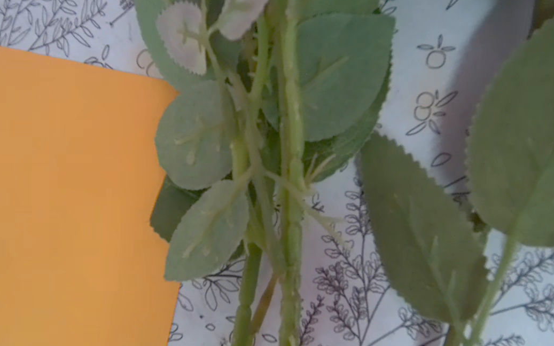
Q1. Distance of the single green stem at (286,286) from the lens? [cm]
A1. ~10.0 centimeters.

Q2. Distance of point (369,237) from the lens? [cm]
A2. ~11.8 centimeters.

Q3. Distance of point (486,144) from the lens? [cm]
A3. ~10.2 centimeters.

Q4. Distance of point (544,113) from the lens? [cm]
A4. ~9.8 centimeters.

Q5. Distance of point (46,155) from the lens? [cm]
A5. ~13.2 centimeters.

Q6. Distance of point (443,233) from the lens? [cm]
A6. ~10.2 centimeters.

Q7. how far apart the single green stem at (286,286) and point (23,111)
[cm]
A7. ~11.6 centimeters.

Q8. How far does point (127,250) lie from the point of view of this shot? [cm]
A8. ~12.5 centimeters.

